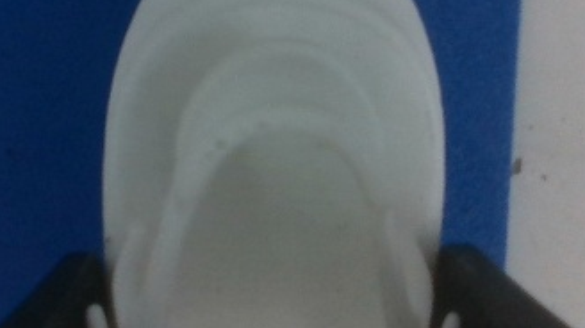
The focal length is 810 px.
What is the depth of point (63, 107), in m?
0.130
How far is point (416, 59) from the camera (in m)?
0.126
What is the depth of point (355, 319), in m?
0.120
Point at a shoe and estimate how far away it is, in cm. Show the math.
Position in the image: (277, 131)
Edges: (104, 173), (443, 173)
Size in pixels = 443 - 104 = 339 px
Physical size ≈ 5.4 cm
Distance = focal length * physical size / size in pixels = 810 * 5.4 / 339 = 12.9 cm
